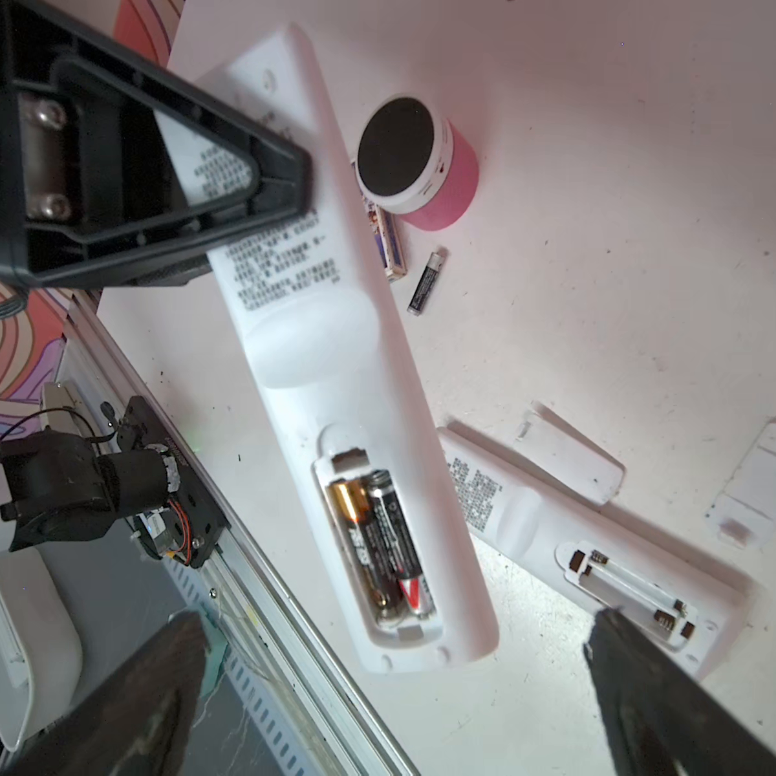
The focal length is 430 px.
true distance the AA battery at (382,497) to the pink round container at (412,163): 19 cm
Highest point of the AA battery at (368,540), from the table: 17 cm
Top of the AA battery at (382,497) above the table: 17 cm
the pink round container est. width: 8 cm
